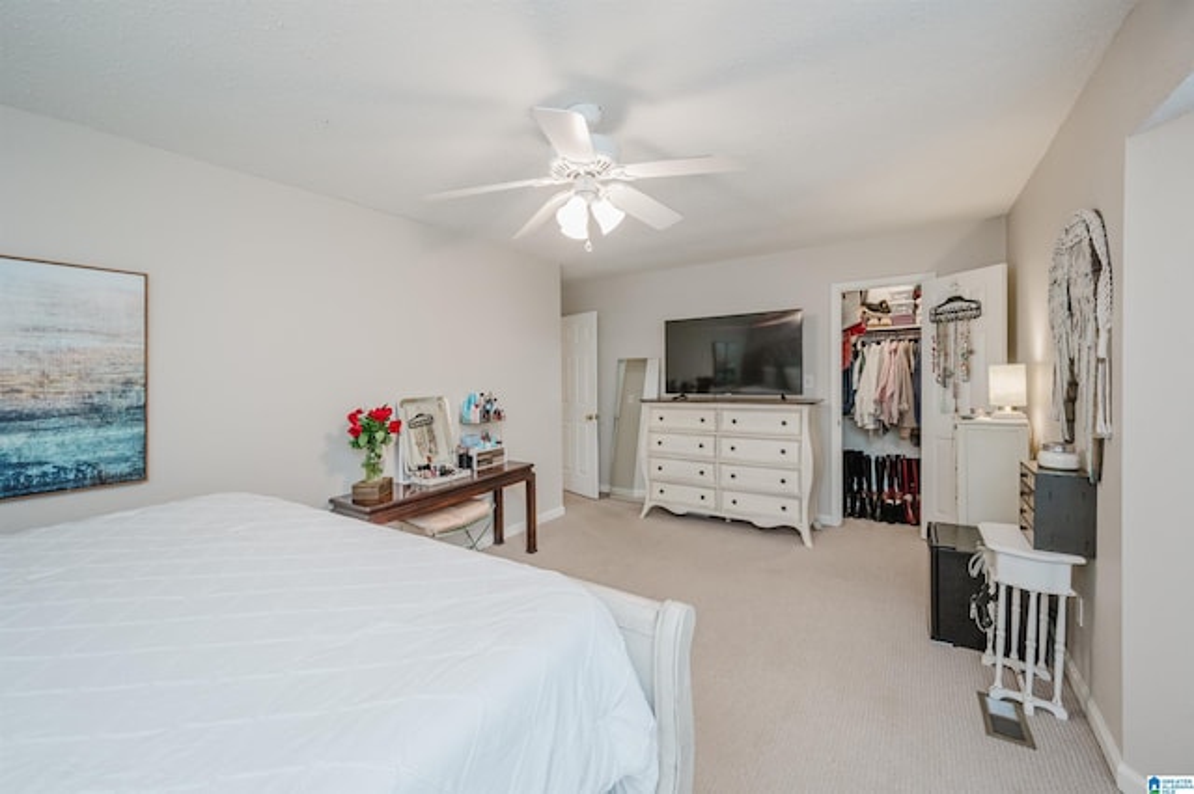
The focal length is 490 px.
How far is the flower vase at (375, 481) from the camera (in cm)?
279.5
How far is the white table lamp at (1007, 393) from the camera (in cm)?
274.8
